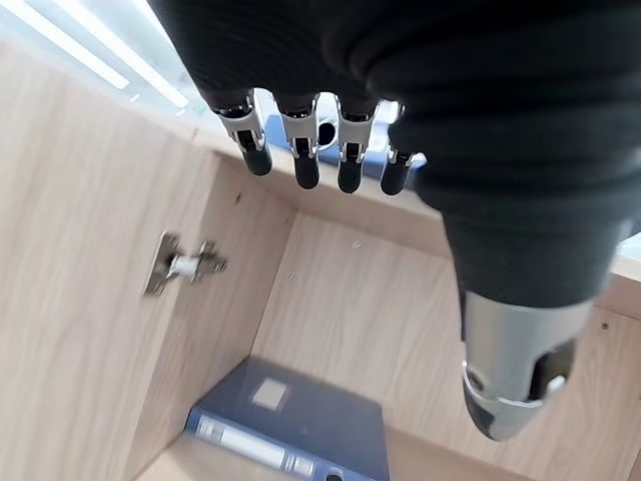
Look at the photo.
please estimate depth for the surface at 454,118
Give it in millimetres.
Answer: 55 millimetres
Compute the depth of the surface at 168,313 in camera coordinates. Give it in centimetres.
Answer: 31.0 centimetres
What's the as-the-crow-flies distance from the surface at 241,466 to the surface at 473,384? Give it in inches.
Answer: 16.3 inches
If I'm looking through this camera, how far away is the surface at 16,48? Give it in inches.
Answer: 6.3 inches
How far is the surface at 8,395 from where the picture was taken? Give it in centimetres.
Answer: 20.5 centimetres
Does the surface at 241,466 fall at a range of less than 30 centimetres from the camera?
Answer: no
